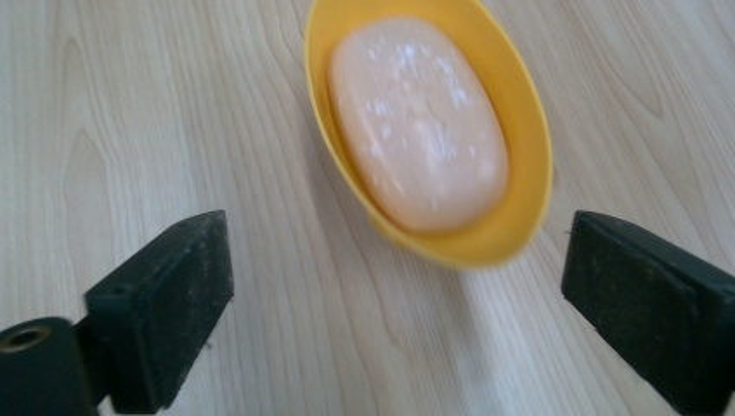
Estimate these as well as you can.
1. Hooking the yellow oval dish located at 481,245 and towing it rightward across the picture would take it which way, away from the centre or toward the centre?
away from the centre
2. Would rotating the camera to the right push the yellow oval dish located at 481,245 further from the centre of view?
no
